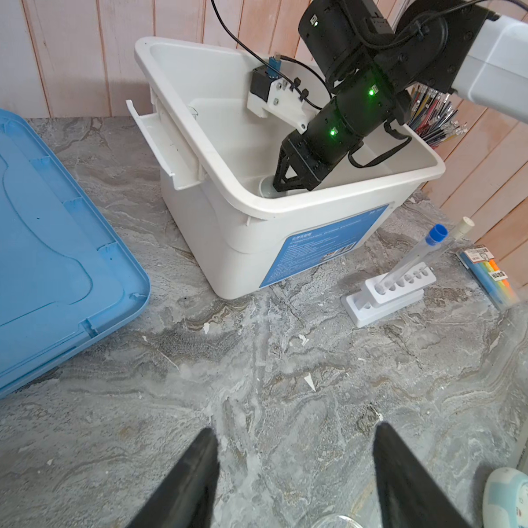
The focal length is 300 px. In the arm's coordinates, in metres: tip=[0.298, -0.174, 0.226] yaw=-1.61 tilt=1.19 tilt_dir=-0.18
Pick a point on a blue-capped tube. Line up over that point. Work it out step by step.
Blue-capped tube: pixel (437, 234)
Spot straight below the gripper: (209, 504)
Gap right in the picture ≈ 0.176 m
Gap up in the picture ≈ 0.201 m
Picture right, in the arm's axes = (cos(yaw), sin(yaw)) = (cos(-1.61), sin(-1.61)) = (-0.039, -0.999)
Picture up, in the arm's axes = (-sin(yaw), cos(yaw)) = (0.999, -0.039)
Move = gap right · picture right + gap up · picture up = 0.176 · (-0.039, -0.999) + 0.201 · (0.999, -0.039) = (0.194, -0.184) m
Target = tip + move = (0.298, -0.174) + (0.194, -0.184) = (0.492, -0.358) m
Distance to move = √(0.194² + (-0.184)²) = 0.267 m
Lined up before moving (within 0.02 m)? 0.267 ≥ 0.02, so no
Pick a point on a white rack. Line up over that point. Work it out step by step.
White rack: pixel (389, 291)
Spot straight below the gripper: (209, 504)
Gap right in the picture ≈ 0.200 m
Gap up in the picture ≈ 0.218 m
Picture right, in the arm's axes = (cos(yaw), sin(yaw)) = (cos(-1.61), sin(-1.61)) = (-0.039, -0.999)
Picture up, in the arm's axes = (-sin(yaw), cos(yaw)) = (0.999, -0.039)
Move = gap right · picture right + gap up · picture up = 0.200 · (-0.039, -0.999) + 0.218 · (0.999, -0.039) = (0.210, -0.208) m
Target = tip + move = (0.298, -0.174) + (0.210, -0.208) = (0.508, -0.382) m
Distance to move = √(0.210² + (-0.208)²) = 0.296 m
Lined up before moving (within 0.02 m)? 0.296 ≥ 0.02, so no
